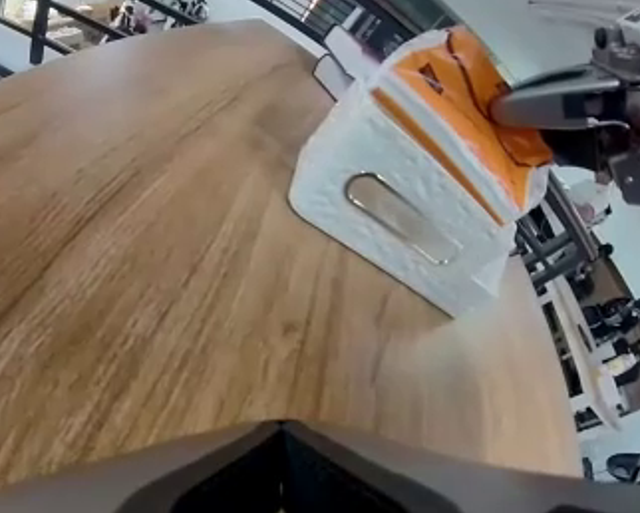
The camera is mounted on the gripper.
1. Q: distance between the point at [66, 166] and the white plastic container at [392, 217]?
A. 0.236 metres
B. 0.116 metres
A. 0.236 metres
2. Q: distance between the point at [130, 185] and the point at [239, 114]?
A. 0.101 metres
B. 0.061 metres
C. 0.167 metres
C. 0.167 metres
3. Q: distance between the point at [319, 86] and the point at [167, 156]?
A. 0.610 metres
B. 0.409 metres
B. 0.409 metres
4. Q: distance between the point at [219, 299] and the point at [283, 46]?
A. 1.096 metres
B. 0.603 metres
B. 0.603 metres
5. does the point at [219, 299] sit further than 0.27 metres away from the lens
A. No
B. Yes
A. No
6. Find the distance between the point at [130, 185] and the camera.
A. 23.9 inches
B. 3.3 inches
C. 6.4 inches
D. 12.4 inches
C. 6.4 inches
